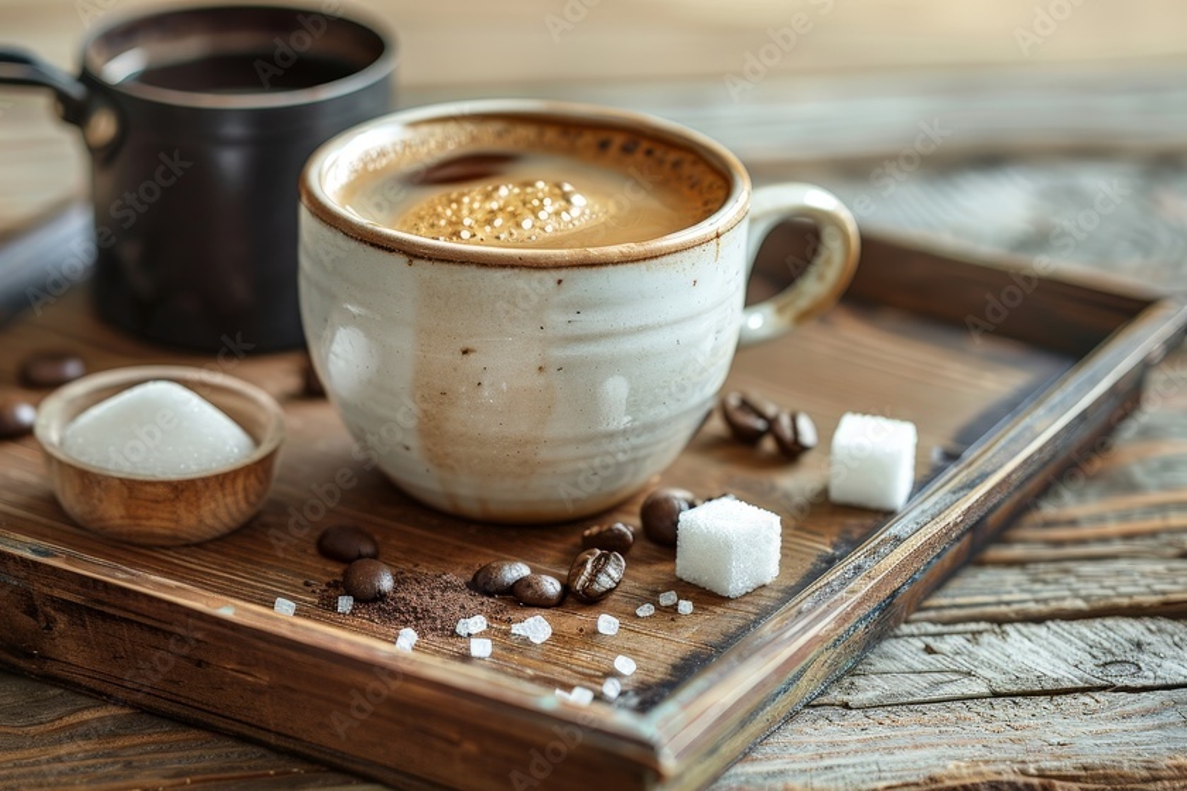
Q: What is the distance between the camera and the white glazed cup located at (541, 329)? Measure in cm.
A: About 45.0 centimetres
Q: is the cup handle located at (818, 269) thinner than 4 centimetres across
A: Yep
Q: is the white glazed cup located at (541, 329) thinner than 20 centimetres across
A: Yep
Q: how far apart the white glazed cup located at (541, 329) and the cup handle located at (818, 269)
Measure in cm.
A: About 8.6 centimetres
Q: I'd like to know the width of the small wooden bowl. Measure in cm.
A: About 4.3 centimetres
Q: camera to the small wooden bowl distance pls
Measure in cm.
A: About 46.4 centimetres
